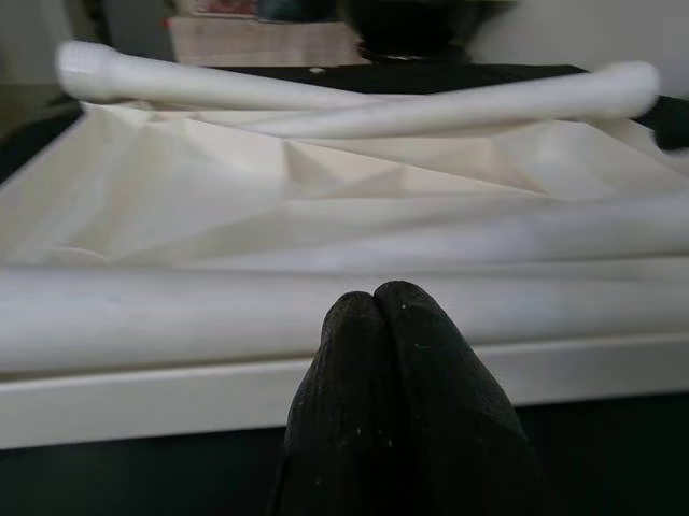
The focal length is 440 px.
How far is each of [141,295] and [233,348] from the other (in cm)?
3.5

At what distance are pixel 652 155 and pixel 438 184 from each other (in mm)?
202

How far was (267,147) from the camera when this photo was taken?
0.354m

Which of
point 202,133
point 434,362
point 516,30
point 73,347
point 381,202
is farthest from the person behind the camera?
point 516,30

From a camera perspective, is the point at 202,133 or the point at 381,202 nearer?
the point at 381,202

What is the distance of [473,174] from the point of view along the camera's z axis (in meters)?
0.375

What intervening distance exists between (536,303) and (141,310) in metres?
0.139

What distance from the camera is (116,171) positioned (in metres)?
0.304

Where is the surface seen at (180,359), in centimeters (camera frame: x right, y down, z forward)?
(-5.7, 3.6, 15.0)

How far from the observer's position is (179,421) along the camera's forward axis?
0.163 m

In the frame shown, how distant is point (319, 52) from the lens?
1137 mm

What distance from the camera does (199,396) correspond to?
15.8cm

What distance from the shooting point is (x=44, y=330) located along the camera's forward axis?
5.35 inches

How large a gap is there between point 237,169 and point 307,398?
11.26 inches

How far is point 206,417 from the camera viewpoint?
164 mm

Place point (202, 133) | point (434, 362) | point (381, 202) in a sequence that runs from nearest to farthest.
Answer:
point (434, 362)
point (381, 202)
point (202, 133)

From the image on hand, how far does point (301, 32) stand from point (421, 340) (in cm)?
117.8

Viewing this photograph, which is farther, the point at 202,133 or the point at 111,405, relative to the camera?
the point at 202,133

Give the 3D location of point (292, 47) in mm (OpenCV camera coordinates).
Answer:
(-139, -514, 1113)

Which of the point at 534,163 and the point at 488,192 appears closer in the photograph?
the point at 488,192

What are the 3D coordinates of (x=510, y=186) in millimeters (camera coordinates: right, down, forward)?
(130, -54, 356)

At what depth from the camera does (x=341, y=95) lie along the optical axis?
1.376 feet

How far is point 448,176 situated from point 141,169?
0.219 meters
